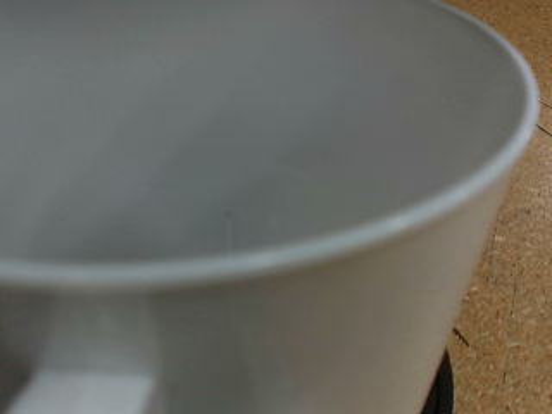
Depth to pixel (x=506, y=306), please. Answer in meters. 0.226 meters.
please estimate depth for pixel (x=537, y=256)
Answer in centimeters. 24.6 centimeters.
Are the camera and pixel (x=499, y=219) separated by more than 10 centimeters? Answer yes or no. Yes.
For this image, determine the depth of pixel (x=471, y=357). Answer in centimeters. 20.8 centimeters.
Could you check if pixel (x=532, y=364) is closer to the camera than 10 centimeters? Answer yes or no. No.
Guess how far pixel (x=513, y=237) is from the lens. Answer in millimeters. 256 millimeters.
